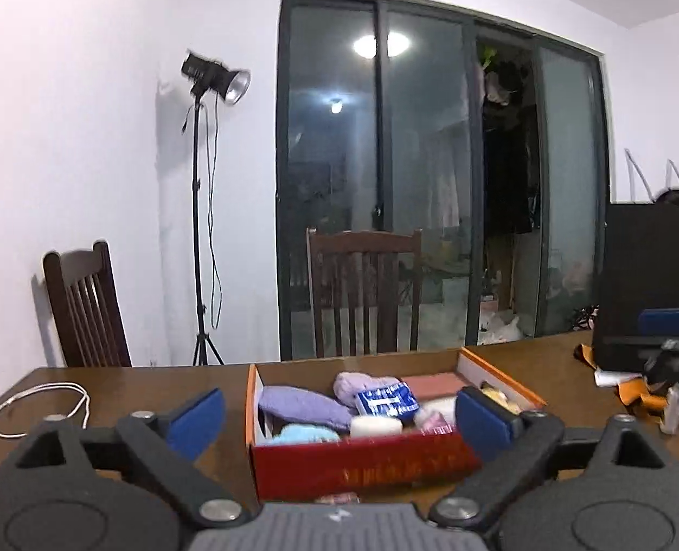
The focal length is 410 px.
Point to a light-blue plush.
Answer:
(301, 435)

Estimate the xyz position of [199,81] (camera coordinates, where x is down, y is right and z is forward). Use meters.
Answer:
(-0.843, -0.600, 1.540)

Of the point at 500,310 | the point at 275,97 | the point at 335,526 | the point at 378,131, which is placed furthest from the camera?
the point at 500,310

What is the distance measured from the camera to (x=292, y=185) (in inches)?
81.29

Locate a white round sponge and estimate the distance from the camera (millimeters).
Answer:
(376, 425), 434 millimeters

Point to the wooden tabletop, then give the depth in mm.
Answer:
(142,396), 566 mm

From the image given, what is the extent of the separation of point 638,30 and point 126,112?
11.478ft

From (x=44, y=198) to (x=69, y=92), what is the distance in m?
0.30

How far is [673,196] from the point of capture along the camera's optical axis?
0.51 m

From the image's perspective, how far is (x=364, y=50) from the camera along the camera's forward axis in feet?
6.65

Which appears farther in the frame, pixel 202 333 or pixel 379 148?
pixel 379 148

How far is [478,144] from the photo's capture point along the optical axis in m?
2.19

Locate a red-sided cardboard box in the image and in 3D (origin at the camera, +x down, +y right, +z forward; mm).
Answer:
[364, 459], at (172, 24, 352)

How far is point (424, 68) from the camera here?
2.10m

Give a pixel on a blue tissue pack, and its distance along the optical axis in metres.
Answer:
(386, 401), 0.499 metres

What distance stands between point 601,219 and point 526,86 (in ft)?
3.92

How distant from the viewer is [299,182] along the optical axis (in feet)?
6.79

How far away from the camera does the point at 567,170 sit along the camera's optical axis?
7.597 feet

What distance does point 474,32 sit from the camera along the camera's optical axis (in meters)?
2.07

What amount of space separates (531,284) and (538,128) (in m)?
1.06

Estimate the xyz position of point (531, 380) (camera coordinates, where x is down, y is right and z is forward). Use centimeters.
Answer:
(17.6, 32.8, 62.2)

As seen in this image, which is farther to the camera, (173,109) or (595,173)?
(595,173)

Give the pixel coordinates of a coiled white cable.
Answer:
(38, 408)
